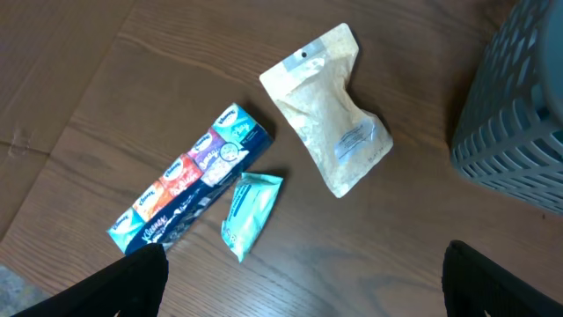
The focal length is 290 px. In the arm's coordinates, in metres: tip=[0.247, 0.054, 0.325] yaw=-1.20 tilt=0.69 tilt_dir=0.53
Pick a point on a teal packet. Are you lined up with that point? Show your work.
Teal packet: pixel (257, 188)
Going straight down, the gripper lands at: (312, 233)
Error right in the image ~ -0.073 m
Error up in the image ~ 0.060 m
Image right, in the arm's axes = (cos(yaw), sin(yaw)) = (cos(-1.20), sin(-1.20)) = (0.362, -0.932)
Image up, in the arm's axes = (-sin(yaw), cos(yaw)) = (0.932, 0.362)
Move = error right * image right + error up * image up = -0.073 * (0.362, -0.932) + 0.060 * (0.932, 0.362) = (0.029, 0.090) m
Target = tip + move = (0.247, 0.054) + (0.029, 0.090) = (0.276, 0.144) m
Distance to move = sqrt(0.029**2 + 0.090**2) = 0.095 m
Lined up (within 0.02 m)? 0.095 >= 0.02, so no
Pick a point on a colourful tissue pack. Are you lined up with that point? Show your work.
Colourful tissue pack: pixel (202, 173)
Going straight down, the gripper lands at: (312, 233)
Error right in the image ~ -0.151 m
Error up in the image ~ 0.081 m
Image right, in the arm's axes = (cos(yaw), sin(yaw)) = (cos(-1.20), sin(-1.20)) = (0.362, -0.932)
Image up, in the arm's axes = (-sin(yaw), cos(yaw)) = (0.932, 0.362)
Move = error right * image right + error up * image up = -0.151 * (0.362, -0.932) + 0.081 * (0.932, 0.362) = (0.021, 0.170) m
Target = tip + move = (0.247, 0.054) + (0.021, 0.170) = (0.268, 0.224) m
Distance to move = sqrt(0.021**2 + 0.170**2) = 0.171 m
Lined up (within 0.02 m)? 0.171 >= 0.02, so no
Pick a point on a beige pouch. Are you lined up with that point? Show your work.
Beige pouch: pixel (343, 133)
Going straight down, the gripper lands at: (312, 233)
Error right in the image ~ 0.047 m
Error up in the image ~ 0.136 m
Image right, in the arm's axes = (cos(yaw), sin(yaw)) = (cos(-1.20), sin(-1.20)) = (0.362, -0.932)
Image up, in the arm's axes = (-sin(yaw), cos(yaw)) = (0.932, 0.362)
Move = error right * image right + error up * image up = 0.047 * (0.362, -0.932) + 0.136 * (0.932, 0.362) = (0.144, 0.005) m
Target = tip + move = (0.247, 0.054) + (0.144, 0.005) = (0.391, 0.059) m
Distance to move = sqrt(0.144**2 + 0.005**2) = 0.144 m
Lined up (within 0.02 m)? 0.144 >= 0.02, so no
